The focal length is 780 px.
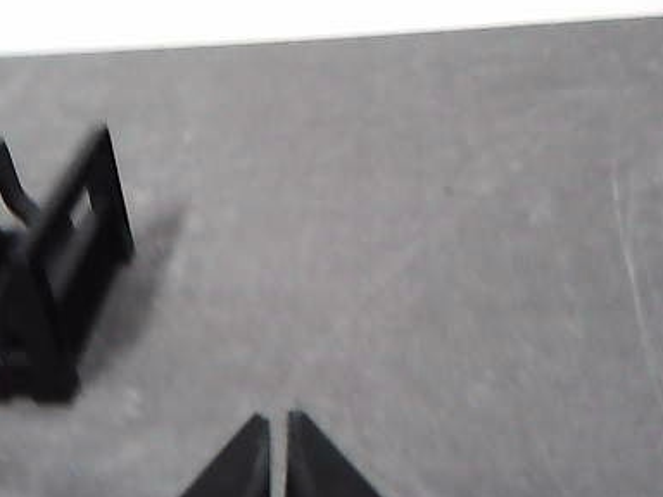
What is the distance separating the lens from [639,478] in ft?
0.953

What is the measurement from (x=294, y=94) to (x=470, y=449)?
36.9cm

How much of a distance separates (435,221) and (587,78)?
238mm

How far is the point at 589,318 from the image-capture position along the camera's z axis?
1.201 ft

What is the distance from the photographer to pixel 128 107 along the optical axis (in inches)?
23.36

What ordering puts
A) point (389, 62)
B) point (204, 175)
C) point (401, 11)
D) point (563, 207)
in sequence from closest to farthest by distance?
1. point (563, 207)
2. point (204, 175)
3. point (389, 62)
4. point (401, 11)

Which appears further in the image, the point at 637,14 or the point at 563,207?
the point at 637,14

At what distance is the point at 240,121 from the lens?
563mm

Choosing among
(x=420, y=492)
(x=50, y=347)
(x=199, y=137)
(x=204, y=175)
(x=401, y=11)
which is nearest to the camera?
(x=420, y=492)

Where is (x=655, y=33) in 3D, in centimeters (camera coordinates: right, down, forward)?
(26.9, -18.0, 67.6)

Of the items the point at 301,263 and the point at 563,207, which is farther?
the point at 563,207

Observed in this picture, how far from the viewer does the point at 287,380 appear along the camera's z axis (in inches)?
13.23

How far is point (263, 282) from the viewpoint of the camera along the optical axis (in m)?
0.397

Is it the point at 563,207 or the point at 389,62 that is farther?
the point at 389,62

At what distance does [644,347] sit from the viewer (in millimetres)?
349

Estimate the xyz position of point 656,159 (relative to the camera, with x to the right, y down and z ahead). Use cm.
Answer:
(19.7, -5.4, 49.1)

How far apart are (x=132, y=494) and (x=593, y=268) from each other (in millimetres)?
247

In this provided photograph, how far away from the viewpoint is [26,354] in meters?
0.317

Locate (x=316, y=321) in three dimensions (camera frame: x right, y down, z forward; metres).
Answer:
(-0.007, 0.035, 0.369)

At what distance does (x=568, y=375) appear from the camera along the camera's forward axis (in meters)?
0.335

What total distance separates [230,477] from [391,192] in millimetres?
380

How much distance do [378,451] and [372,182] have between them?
21.5 cm

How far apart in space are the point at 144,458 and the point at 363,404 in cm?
9.1
